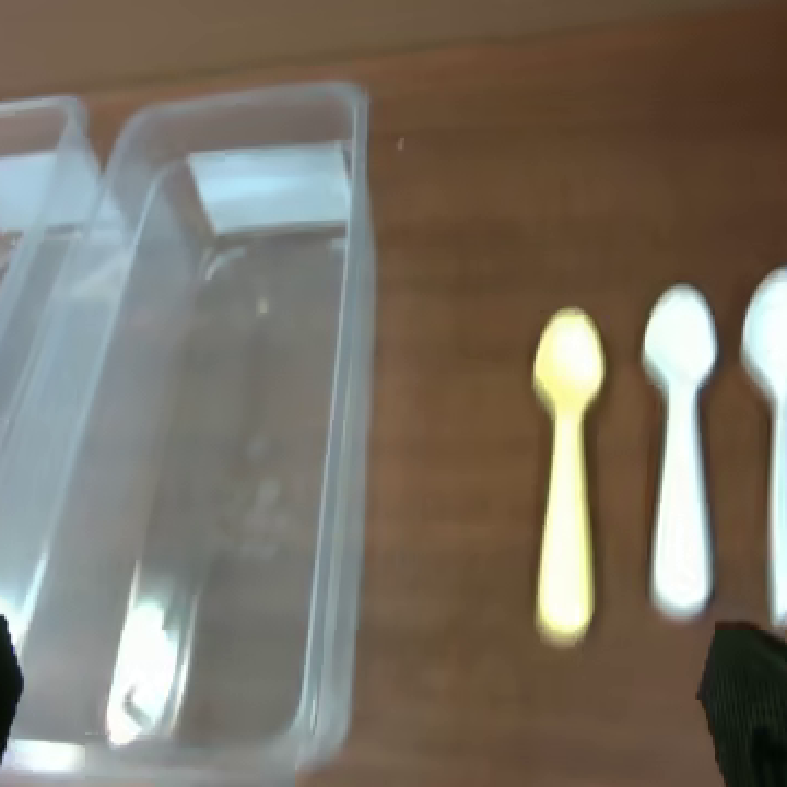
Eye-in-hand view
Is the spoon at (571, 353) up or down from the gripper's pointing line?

down

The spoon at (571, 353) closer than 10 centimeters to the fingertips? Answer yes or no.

no

